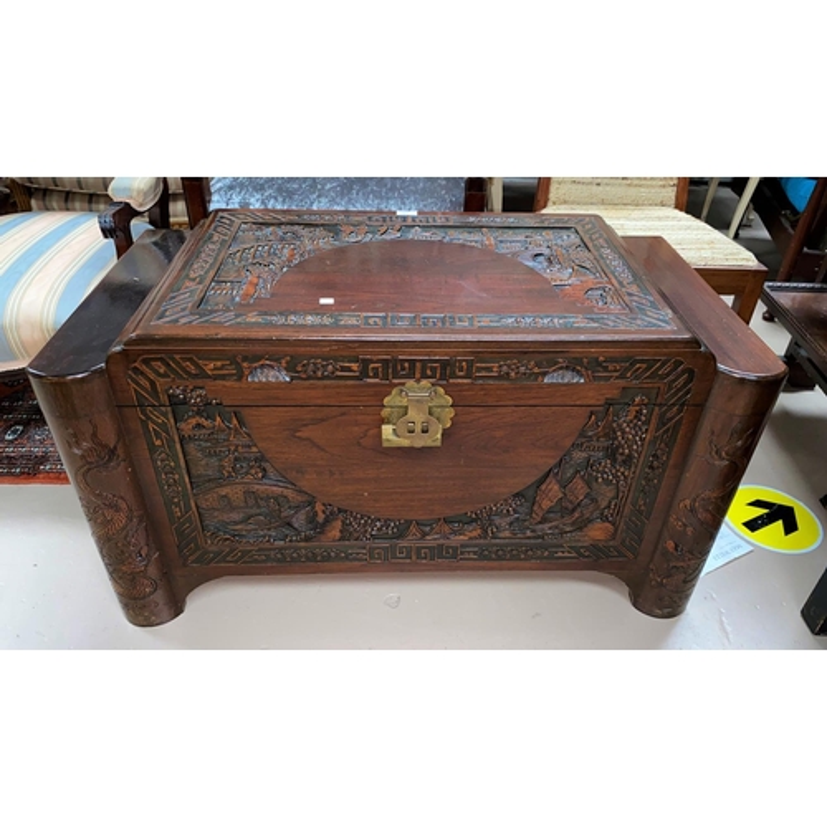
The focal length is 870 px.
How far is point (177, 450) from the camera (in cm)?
117.4
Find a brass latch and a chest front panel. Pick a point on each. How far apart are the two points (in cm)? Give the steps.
Brass latch: at (415, 415), depth ≈ 115.0 cm
Chest front panel: at (409, 501), depth ≈ 125.6 cm
Offset across the image ≈ 12.5 cm
Depth offset = 125.6 - 115.0 = 10.6 cm
Straight-line distance = sqrt(offset across the image^2 + depth offset^2) = sqrt(12.5^2 + 10.6^2) = 16.4 cm
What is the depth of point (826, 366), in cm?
144.2
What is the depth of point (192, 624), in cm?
130.9
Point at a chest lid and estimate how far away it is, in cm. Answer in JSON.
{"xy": [404, 280], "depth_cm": 125.6}
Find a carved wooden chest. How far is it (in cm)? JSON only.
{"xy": [409, 402], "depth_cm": 113.9}
